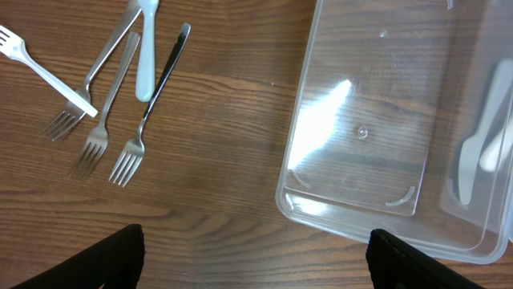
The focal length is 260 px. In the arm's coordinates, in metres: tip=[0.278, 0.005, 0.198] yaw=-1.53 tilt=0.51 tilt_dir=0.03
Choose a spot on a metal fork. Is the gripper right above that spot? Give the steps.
Metal fork: pixel (132, 153)
Spot straight below the gripper: (255, 184)
Gap right in the picture ≈ -0.143 m
Gap up in the picture ≈ 0.035 m
Picture right, in the arm's axes = (cos(yaw), sin(yaw)) = (cos(-1.53), sin(-1.53)) = (0.041, -0.999)
Picture up, in the arm's axes = (-sin(yaw), cos(yaw)) = (0.999, 0.041)
Move = gap right × picture right + gap up × picture up = -0.143 × (0.041, -0.999) + 0.035 × (0.999, 0.041) = (0.029, 0.144) m
Target = tip + move = (0.278, 0.005) + (0.029, 0.144) = (0.307, 0.149) m
Distance to move = √(0.029² + 0.144²) = 0.147 m
Lined up (within 0.02 m)? 0.147 ≥ 0.02, so no
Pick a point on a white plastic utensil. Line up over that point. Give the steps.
White plastic utensil: pixel (145, 84)
Spot straight below the gripper: (255, 184)
Gap right in the picture ≈ -0.127 m
Gap up in the picture ≈ 0.114 m
Picture right, in the arm's axes = (cos(yaw), sin(yaw)) = (cos(-1.53), sin(-1.53)) = (0.041, -0.999)
Picture up, in the arm's axes = (-sin(yaw), cos(yaw)) = (0.999, 0.041)
Move = gap right × picture right + gap up × picture up = -0.127 × (0.041, -0.999) + 0.114 × (0.999, 0.041) = (0.109, 0.132) m
Target = tip + move = (0.278, 0.005) + (0.109, 0.132) = (0.387, 0.137) m
Distance to move = √(0.109² + 0.132²) = 0.171 m
Lined up before the move (within 0.02 m)? 0.171 ≥ 0.02, so no
